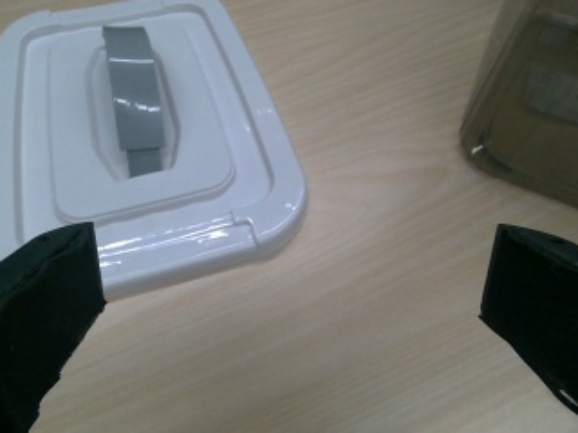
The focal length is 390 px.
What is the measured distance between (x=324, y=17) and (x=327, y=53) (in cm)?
4.7

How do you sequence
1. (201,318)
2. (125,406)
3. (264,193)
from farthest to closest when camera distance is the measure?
(264,193) > (201,318) > (125,406)

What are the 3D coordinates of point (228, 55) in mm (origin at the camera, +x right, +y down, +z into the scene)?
(-42, -112, 267)

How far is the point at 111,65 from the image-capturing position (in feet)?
0.669

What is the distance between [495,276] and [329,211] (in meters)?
0.133

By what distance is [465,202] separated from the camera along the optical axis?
9.08 inches

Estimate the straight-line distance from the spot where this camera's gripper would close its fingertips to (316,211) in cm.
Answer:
10.7

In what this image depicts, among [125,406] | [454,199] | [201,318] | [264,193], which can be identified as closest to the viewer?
[125,406]

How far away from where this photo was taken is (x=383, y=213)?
222 mm

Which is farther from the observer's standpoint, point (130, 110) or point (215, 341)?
point (130, 110)

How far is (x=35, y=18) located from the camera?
0.904 ft

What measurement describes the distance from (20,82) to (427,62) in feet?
0.937

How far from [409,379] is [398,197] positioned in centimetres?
9.8

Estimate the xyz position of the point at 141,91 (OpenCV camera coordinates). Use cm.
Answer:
(-8.0, -6.8, 20.5)

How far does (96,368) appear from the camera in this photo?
0.165 metres

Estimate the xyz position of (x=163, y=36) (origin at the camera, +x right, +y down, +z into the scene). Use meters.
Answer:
(-0.092, -0.132, 0.279)

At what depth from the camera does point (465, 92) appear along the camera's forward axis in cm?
28.0

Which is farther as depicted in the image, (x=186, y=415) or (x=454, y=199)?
(x=454, y=199)

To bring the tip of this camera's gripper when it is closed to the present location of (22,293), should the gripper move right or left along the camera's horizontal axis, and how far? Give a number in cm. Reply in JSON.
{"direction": "left", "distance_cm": 4.5}

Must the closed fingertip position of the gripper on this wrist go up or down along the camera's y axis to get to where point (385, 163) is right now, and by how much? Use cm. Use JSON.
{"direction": "up", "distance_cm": 3.8}

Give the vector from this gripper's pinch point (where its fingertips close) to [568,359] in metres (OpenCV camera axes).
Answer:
(0.050, 0.020, -0.038)

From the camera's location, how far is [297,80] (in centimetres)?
27.4

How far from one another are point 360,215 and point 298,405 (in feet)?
0.336

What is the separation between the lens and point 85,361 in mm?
166

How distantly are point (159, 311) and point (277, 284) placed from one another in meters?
0.058

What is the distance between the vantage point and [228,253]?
0.191 m

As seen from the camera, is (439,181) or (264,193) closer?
(264,193)
